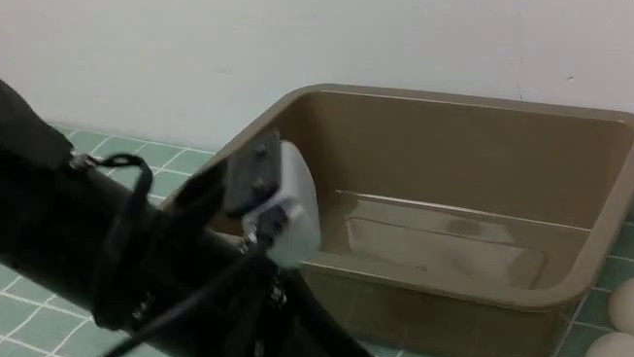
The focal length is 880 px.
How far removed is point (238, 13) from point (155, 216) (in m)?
0.407

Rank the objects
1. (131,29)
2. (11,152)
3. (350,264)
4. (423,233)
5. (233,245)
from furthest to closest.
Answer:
(131,29) > (423,233) > (350,264) > (233,245) > (11,152)

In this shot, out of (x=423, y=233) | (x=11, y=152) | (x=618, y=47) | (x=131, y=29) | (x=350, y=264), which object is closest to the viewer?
(x=11, y=152)

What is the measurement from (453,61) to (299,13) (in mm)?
138

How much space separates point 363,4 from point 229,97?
0.190 meters

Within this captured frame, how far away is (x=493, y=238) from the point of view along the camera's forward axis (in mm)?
669

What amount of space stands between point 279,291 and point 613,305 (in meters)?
0.252

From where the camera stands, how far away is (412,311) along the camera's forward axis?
1.769 feet

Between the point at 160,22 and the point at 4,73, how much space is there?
263mm

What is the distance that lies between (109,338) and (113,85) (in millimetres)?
332

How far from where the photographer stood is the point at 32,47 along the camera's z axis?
943 mm

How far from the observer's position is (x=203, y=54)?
2.675ft

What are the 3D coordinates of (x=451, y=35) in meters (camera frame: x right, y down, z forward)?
(0.102, -0.107, 0.665)

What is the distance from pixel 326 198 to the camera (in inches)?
30.10

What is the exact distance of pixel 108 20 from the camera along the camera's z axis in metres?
0.860

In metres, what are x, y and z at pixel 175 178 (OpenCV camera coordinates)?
(-0.134, 0.001, 0.851)

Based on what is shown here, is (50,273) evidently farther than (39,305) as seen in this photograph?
No

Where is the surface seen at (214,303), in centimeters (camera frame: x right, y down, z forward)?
(-4.5, 5.5, 38.7)

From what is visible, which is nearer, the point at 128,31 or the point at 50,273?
the point at 50,273

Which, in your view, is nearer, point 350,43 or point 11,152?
point 11,152

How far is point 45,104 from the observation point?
3.232 ft

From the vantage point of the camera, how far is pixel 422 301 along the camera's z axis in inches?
20.57

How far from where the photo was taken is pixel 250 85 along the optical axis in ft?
2.642
